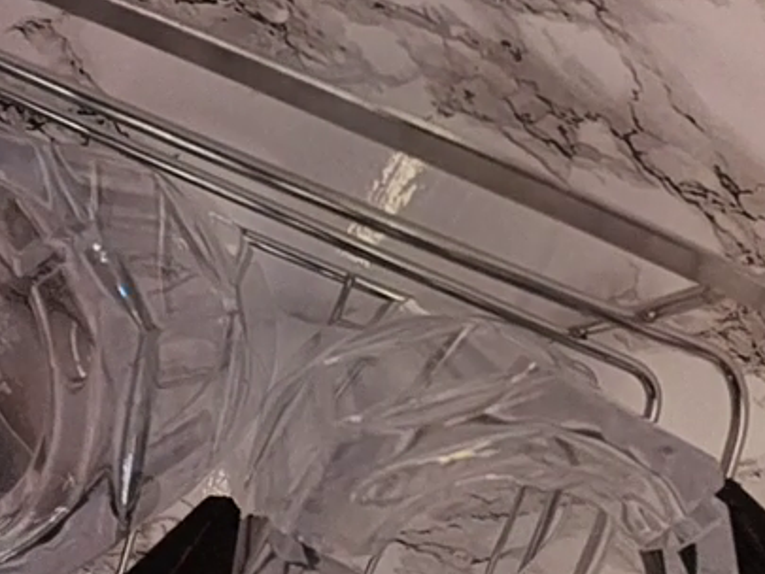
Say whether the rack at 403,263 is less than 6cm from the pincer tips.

no

